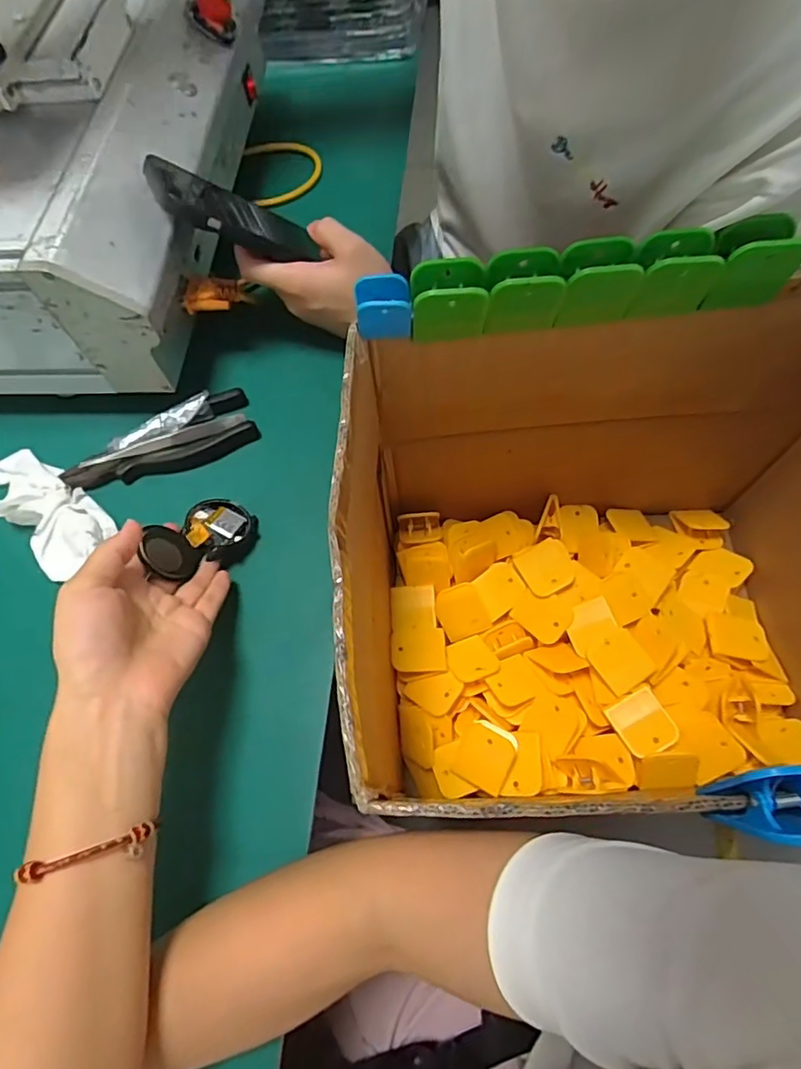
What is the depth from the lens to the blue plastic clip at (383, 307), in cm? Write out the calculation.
Edges: (383, 274), (383, 339)
Actual size across the line of sight ≈ 4.2 cm
Size in pixels = 339 - 274 = 65 px
Focal length ≈ 570 px
Distance from the camera = focal length * actual size / size in pixels = 570 * 4.2 / 65 = 36.8 cm
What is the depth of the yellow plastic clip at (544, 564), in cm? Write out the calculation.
Edges: (522, 579), (569, 555)
Actual size across the line of sight ≈ 5.6 cm
Size in pixels = sqrt((569 - 522)^2 + (579 - 555)^2) = 53 px
Distance from the camera = focal length * actual size / size in pixels = 570 * 5.6 / 53 = 60.2 cm
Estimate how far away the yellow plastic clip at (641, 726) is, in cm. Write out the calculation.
Edges: (623, 697), (662, 752)
Actual size across the line of sight ≈ 6.1 cm
Size in pixels = sqrt((662 - 623)^2 + (752 - 697)^2) = 67 px
Distance from the camera = focal length * actual size / size in pixels = 570 * 6.1 / 67 = 51.9 cm
